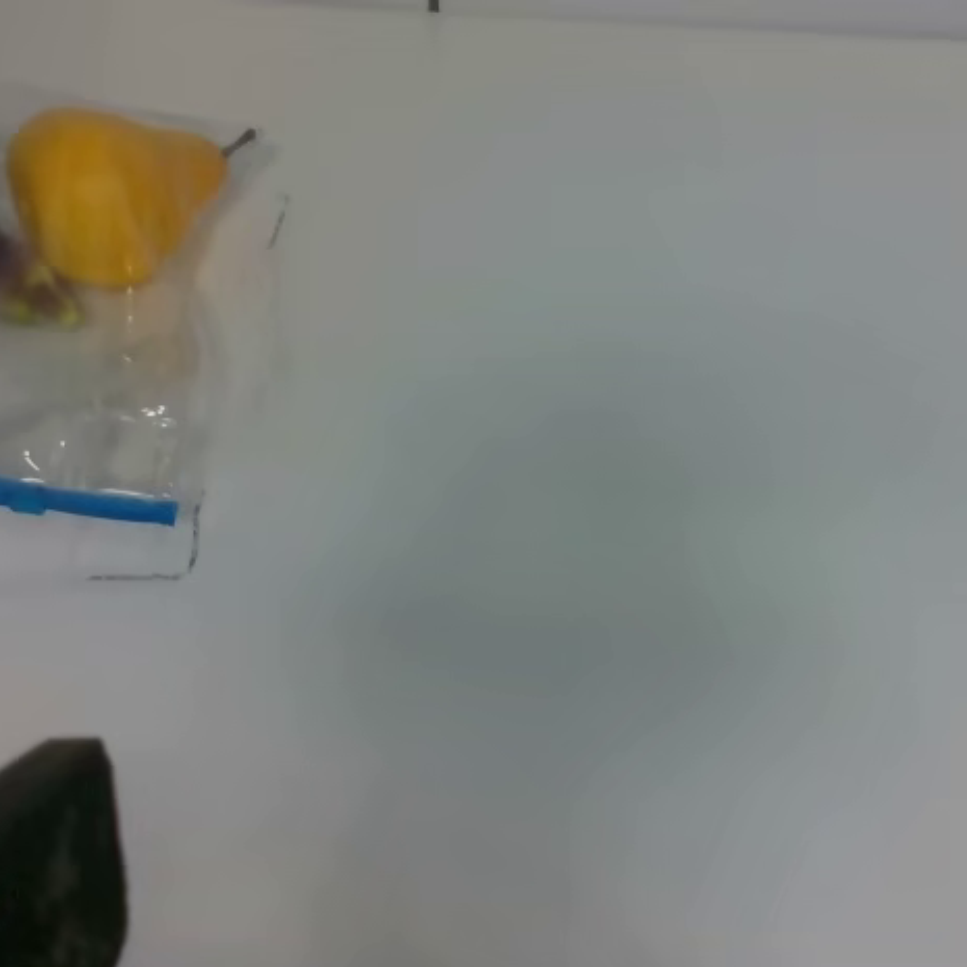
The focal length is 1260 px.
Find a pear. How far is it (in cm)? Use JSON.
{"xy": [109, 188], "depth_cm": 53.2}
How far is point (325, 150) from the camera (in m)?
0.639
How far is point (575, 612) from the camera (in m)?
0.459
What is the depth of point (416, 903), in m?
0.387
